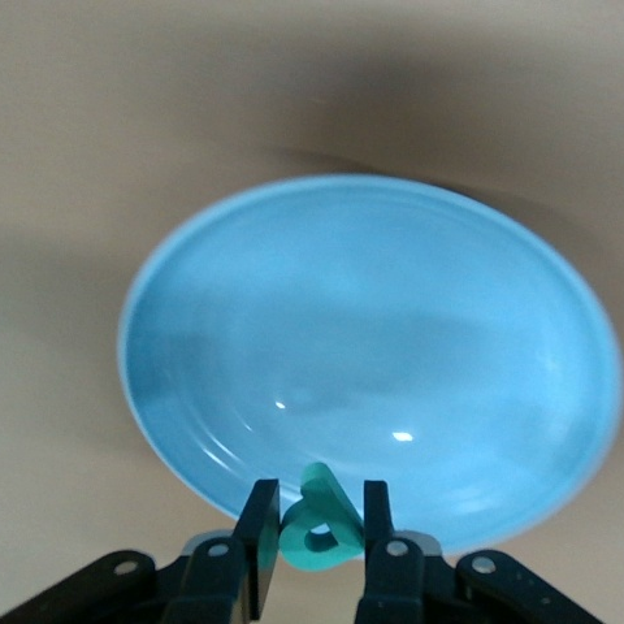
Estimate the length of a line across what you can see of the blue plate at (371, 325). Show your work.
True size ≈ 18.9 cm
Edge pixels: (123, 316), (621, 396)
Size in pixels = √((621 − 123)² + (396 − 316)²) = 504 px
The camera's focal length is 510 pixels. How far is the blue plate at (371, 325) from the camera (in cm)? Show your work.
Depth = focal length × true size ÷ size in pixels = 510 × 18.9 ÷ 504 = 19.1 cm
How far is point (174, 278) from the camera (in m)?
0.19
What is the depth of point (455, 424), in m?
0.23
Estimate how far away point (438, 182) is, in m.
0.17
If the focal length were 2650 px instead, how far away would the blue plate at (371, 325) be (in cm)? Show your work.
Depth = focal length × true size ÷ size in pixels = 2650 × 18.9 ÷ 504 = 99.4 cm
